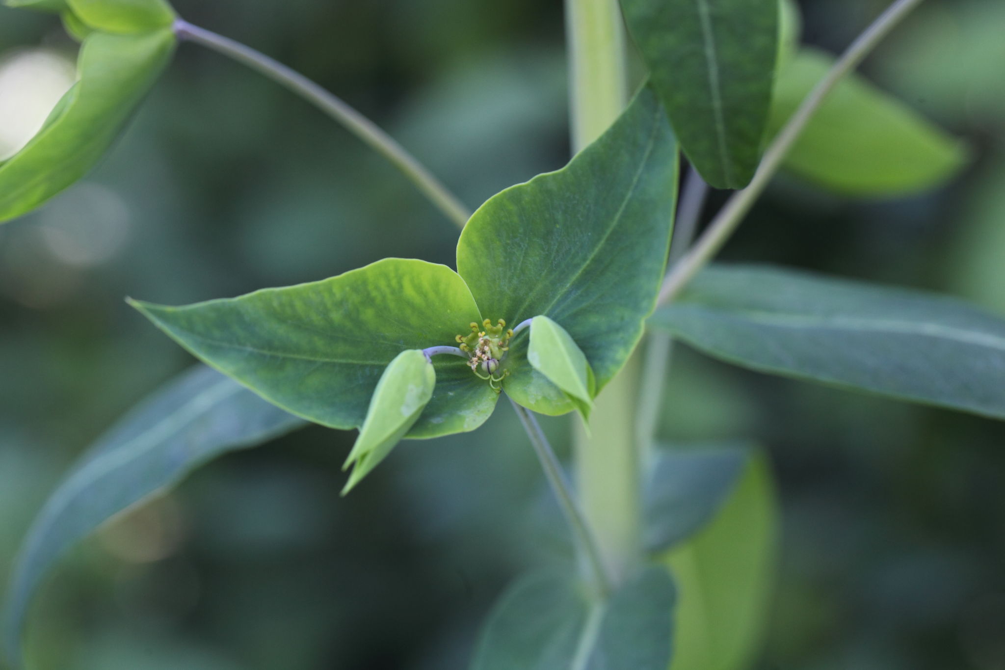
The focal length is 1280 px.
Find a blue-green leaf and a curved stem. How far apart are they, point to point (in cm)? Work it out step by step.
Blue-green leaf: at (578, 248), depth ≈ 19.8 cm
Curved stem: at (332, 112), depth ≈ 25.6 cm
Difference in the image plane ≈ 5.5 cm
Depth difference = 25.6 − 19.8 = 5.8 cm
Total distance = √(difference in the image plane² + depth difference²) = √(5.5² + 5.8²) = 8.0 cm
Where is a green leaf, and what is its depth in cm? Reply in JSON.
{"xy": [341, 342], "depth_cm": 19.6}
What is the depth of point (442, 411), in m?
0.199
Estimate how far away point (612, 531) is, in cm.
28.6
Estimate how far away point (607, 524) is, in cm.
28.6
